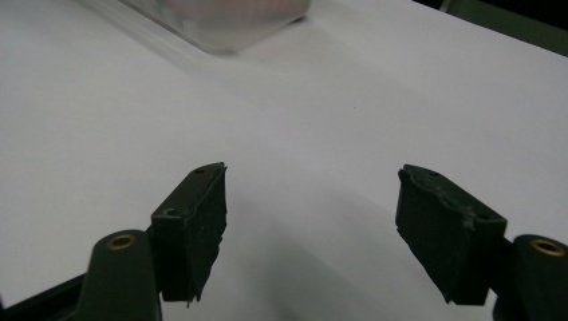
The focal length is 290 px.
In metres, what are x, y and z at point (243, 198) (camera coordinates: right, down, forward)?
(-0.020, 0.019, 0.145)

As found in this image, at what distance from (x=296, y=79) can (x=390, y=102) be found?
71mm

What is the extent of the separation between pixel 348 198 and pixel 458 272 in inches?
3.30

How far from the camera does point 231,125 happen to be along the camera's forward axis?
177 mm

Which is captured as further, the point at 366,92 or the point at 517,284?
the point at 366,92

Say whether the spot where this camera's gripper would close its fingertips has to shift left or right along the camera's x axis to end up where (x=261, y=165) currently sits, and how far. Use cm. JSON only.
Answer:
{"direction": "left", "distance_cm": 2.0}

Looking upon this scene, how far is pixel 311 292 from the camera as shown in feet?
0.40

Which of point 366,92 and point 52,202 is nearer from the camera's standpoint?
point 52,202

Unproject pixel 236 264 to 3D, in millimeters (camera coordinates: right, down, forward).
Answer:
(-20, 44, 125)

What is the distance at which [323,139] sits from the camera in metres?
0.18

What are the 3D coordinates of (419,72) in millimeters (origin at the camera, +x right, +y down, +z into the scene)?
(117, -75, 246)

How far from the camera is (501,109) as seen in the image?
0.23 metres

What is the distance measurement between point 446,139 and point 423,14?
0.21 m

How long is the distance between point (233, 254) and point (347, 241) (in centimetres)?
5.3

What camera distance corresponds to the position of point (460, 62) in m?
0.27

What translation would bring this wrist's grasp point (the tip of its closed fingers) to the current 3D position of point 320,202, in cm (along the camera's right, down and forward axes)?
(1.1, 1.3, 3.7)

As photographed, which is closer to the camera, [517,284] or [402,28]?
[517,284]

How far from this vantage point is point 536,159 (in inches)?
7.58

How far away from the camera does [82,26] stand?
22.4 cm

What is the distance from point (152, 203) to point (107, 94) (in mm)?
89

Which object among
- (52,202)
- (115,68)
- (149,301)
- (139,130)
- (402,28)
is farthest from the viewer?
(402,28)

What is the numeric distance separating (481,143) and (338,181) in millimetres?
113

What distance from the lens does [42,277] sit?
11.2 centimetres

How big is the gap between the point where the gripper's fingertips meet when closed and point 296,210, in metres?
0.04

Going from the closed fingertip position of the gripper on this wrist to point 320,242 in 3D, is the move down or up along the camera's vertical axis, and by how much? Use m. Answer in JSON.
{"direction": "down", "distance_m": 0.030}

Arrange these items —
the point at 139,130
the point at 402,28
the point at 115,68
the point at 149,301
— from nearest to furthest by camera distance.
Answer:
1. the point at 149,301
2. the point at 139,130
3. the point at 115,68
4. the point at 402,28

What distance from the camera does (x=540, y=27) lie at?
1257 millimetres
